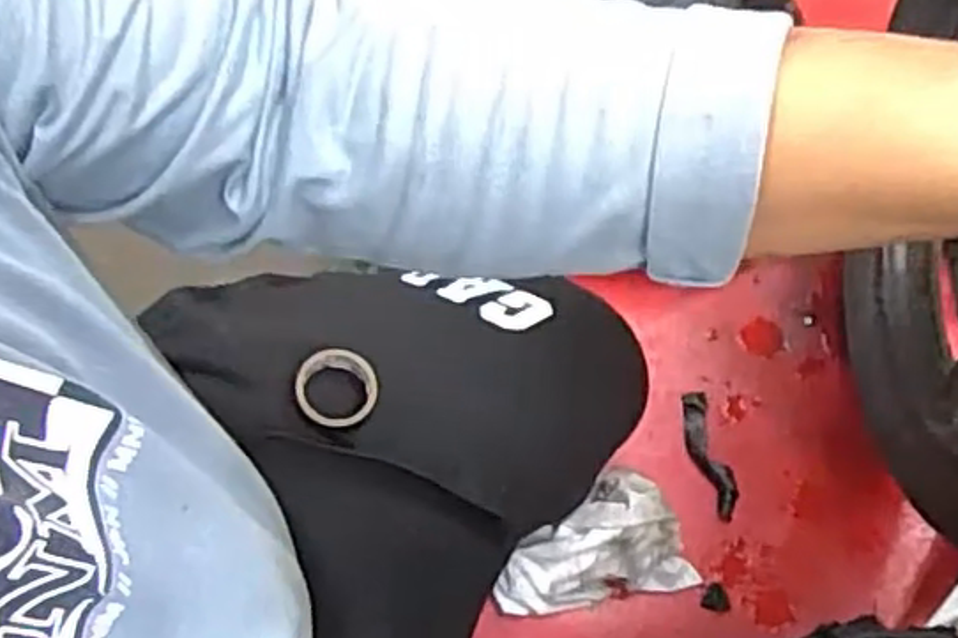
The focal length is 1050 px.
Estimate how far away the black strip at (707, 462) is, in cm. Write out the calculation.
Endpoints: (685, 394), (731, 521)
Physical span ≈ 10.6 cm
Span in the image = √((731 − 685)² + (521 − 394)²) = 135 px
Distance = focal length × physical span ÷ span in the image = 1050 × 10.6 ÷ 135 = 82.4 cm
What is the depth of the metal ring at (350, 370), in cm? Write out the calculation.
Endpoints: (293, 389), (379, 389)
Physical span ≈ 4.8 cm
Span in the image = 379 − 293 = 86 px
Distance = focal length × physical span ÷ span in the image = 1050 × 4.8 ÷ 86 = 58.6 cm
